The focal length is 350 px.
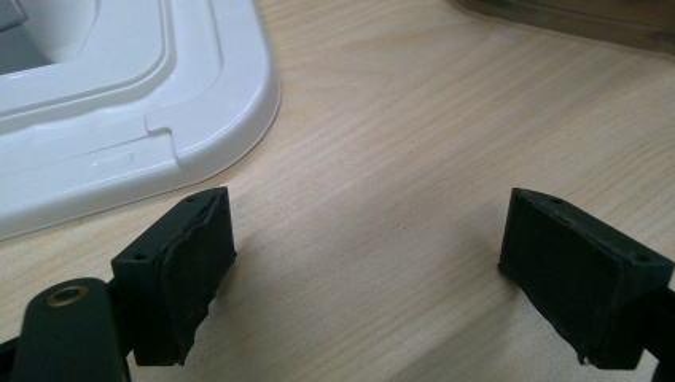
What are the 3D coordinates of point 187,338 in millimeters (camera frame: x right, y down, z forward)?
(-30, 29, 68)

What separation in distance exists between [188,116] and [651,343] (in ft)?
0.419

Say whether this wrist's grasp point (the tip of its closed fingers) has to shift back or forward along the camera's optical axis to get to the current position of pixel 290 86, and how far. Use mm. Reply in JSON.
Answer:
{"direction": "forward", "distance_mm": 22}

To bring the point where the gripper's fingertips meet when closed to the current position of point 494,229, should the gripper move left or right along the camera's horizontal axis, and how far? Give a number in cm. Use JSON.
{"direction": "right", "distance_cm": 3.9}

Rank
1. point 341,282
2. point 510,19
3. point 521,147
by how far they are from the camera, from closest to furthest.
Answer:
point 341,282, point 521,147, point 510,19

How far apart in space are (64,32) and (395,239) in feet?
0.505

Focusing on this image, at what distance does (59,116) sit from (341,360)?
0.124m

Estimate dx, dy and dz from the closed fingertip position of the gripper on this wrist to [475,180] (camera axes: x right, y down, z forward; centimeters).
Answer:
(3.7, -1.1, 0.3)

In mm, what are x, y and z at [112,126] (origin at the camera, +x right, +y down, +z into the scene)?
(-75, -22, 115)

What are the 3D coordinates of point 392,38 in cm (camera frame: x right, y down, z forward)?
(2.4, -6.6, 14.9)

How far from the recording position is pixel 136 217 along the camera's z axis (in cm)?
11.0

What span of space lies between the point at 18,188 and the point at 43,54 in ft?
0.183

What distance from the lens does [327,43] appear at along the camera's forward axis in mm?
147

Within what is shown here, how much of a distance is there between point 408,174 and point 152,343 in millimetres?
86

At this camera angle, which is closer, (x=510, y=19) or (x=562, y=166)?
(x=562, y=166)

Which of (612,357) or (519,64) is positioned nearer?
(612,357)

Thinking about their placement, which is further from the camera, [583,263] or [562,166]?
[562,166]

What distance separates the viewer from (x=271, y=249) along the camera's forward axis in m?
0.105

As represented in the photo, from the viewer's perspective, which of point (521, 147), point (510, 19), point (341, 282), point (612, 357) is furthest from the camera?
point (510, 19)

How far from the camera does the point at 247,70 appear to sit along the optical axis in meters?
0.123

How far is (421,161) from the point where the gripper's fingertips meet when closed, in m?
0.027

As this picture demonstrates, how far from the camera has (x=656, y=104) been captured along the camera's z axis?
13.2 cm

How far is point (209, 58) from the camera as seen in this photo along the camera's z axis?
131mm

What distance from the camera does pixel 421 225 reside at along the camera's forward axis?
0.357ft

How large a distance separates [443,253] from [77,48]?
0.516ft

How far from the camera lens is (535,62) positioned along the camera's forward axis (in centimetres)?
14.2

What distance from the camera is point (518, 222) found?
8.4 centimetres
